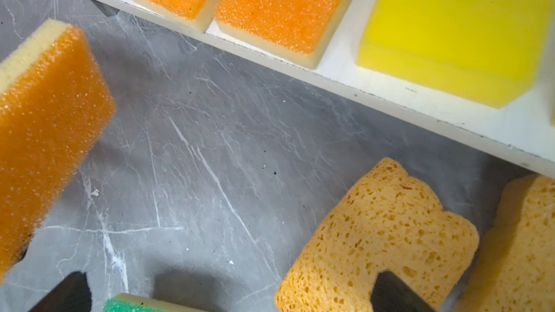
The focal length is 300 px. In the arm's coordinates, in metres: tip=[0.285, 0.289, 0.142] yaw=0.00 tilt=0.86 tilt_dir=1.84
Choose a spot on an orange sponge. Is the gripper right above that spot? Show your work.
Orange sponge: at (0, 155)
Spot straight below the gripper: (285, 256)
Error right in the image ≈ -0.105 m
Error up in the image ≈ 0.045 m
Image right, in the arm's axes = (cos(yaw), sin(yaw)) = (cos(0.00), sin(0.00)) = (1.000, 0.000)
Image up, in the arm's axes = (-sin(yaw), cos(yaw)) = (0.000, 1.000)
Move = error right × image right + error up × image up = -0.105 × (1.000, 0.000) + 0.045 × (0.000, 1.000) = (-0.105, 0.045) m
Goal = tip + move = (0.285, 0.289) + (-0.105, 0.045) = (0.180, 0.334) m
Length of the move = √((-0.105)² + 0.045²) = 0.114 m
Lined up (within 0.02 m)? 0.114 ≥ 0.02, so no
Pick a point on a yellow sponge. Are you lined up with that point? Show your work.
Yellow sponge: at (462, 14)
Spot straight below the gripper: (285, 256)
Error right in the image ≈ 0.100 m
Error up in the image ≈ 0.103 m
Image right, in the arm's axes = (cos(yaw), sin(yaw)) = (cos(0.00), sin(0.00)) = (1.000, 0.000)
Image up, in the arm's axes = (-sin(yaw), cos(yaw)) = (0.000, 1.000)
Move = error right × image right + error up × image up = 0.100 × (1.000, 0.000) + 0.103 × (0.000, 1.000) = (0.100, 0.103) m
Goal = tip + move = (0.285, 0.289) + (0.100, 0.103) = (0.385, 0.392) m
Length of the move = √(0.100² + 0.103²) = 0.144 m
Lined up (within 0.02 m)? 0.144 ≥ 0.02, so no
